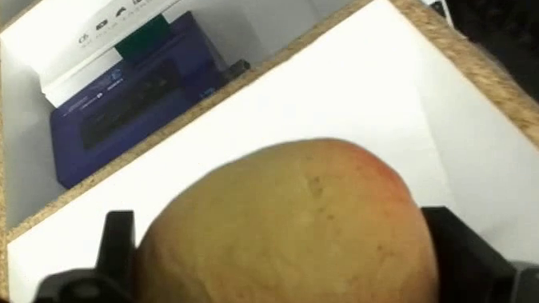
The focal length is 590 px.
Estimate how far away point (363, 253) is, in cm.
12.9
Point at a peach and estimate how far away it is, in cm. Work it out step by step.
Pixel: (289, 268)
Opposite edges: (136, 259), (435, 254)
Size in the image = sqrt((435 - 136)^2 + (259 - 254)^2) = 299 px
Real size: about 6.9 cm
Depth = focal length * real size / size in the image = 590 * 6.9 / 299 = 13.6 cm
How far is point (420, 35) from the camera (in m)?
0.320
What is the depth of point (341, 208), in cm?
13.3
